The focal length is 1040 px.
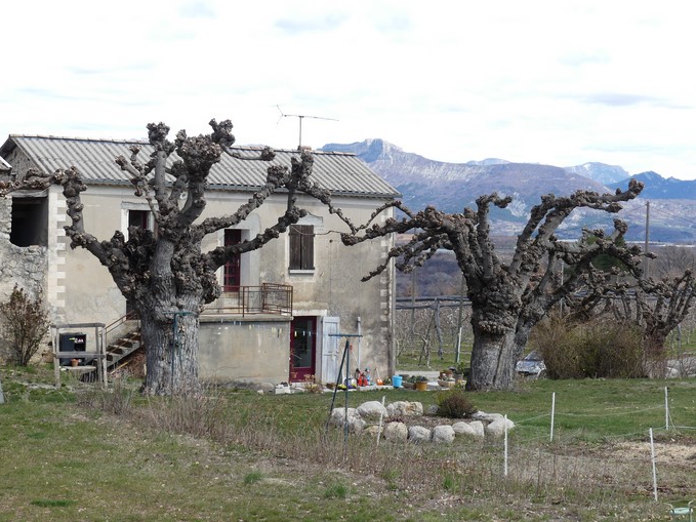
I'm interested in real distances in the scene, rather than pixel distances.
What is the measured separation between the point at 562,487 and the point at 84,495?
6014 millimetres

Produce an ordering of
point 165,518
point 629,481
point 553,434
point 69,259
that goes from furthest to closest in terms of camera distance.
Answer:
point 69,259
point 553,434
point 629,481
point 165,518

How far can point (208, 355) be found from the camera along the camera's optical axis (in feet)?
105

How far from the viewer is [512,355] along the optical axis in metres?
27.0

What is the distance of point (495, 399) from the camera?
972 inches

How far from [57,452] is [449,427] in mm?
6739

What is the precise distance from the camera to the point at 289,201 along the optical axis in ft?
74.0

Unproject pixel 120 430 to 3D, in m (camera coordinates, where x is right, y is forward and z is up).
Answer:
(-3.72, 17.08, -2.77)

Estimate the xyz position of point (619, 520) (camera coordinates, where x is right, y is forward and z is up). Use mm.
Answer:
(3119, 11997, -2978)

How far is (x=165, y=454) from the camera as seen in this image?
49.5 ft

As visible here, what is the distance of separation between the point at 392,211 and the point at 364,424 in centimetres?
1913

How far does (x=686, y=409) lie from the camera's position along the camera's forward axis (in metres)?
22.8

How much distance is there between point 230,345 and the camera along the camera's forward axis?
3244 cm

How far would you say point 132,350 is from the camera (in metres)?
30.2

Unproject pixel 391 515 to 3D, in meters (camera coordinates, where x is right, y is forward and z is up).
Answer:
(0.49, 11.88, -2.89)

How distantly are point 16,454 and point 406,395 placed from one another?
43.3 ft

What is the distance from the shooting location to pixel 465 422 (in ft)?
64.8

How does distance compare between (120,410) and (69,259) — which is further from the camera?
(69,259)

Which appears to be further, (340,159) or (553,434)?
(340,159)

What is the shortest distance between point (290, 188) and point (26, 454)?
946cm

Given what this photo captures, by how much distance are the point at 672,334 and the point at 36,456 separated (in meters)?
39.2

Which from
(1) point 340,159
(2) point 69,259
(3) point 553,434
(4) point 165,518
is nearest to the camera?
(4) point 165,518

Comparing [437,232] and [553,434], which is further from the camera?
[437,232]
